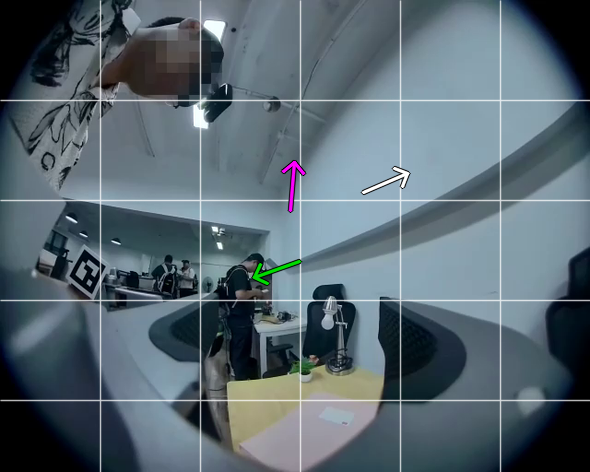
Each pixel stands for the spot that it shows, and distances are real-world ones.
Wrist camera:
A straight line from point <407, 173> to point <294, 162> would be 196 centimetres long.
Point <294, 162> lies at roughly 225 centimetres from the camera.
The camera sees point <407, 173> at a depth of 62 centimetres.
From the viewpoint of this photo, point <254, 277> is 438 centimetres away.
